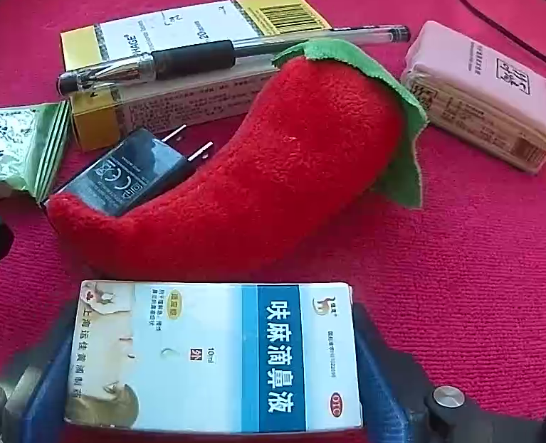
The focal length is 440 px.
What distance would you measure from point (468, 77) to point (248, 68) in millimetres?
92

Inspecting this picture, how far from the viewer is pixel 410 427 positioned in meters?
0.073

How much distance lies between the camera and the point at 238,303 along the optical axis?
0.102m

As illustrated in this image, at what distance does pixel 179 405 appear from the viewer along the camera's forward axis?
87 millimetres

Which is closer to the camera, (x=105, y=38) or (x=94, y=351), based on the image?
(x=94, y=351)

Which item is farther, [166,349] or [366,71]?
[366,71]

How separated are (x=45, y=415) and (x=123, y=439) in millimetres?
36

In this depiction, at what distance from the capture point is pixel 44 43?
0.191 m

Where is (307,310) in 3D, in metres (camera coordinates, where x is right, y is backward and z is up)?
(0.008, -0.103, -0.021)

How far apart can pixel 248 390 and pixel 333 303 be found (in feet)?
0.096

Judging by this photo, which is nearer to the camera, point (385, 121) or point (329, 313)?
point (329, 313)

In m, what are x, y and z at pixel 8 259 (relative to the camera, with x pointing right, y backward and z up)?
(-0.086, -0.126, -0.013)

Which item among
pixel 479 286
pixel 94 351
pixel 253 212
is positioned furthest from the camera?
pixel 479 286

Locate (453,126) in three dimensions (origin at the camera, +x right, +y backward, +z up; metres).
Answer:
(0.079, -0.176, 0.040)

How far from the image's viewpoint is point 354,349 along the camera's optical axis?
0.099 m

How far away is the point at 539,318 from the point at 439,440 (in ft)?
0.305

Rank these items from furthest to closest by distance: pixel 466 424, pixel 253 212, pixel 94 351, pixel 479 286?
pixel 479 286 → pixel 253 212 → pixel 94 351 → pixel 466 424

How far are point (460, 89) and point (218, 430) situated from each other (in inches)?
6.04

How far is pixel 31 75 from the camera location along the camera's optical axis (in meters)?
0.176

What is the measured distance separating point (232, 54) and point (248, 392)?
0.378ft

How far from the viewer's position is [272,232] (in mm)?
115

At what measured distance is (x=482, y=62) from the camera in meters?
0.171

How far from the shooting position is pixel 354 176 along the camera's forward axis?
0.125 metres
